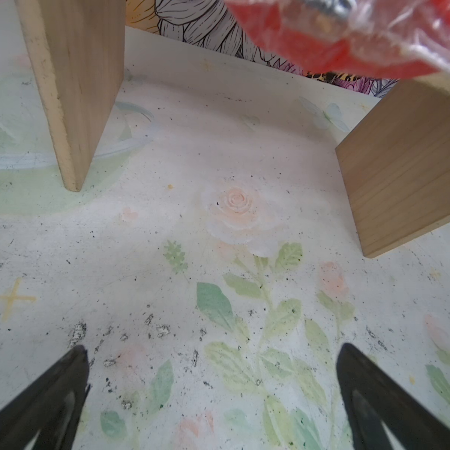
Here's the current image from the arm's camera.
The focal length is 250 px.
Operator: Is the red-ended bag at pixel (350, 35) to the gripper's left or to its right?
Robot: right
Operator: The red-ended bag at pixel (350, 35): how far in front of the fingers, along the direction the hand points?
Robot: 2.5 centimeters
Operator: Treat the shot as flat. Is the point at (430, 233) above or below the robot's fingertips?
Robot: above
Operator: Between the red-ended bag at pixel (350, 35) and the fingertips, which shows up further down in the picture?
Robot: the fingertips
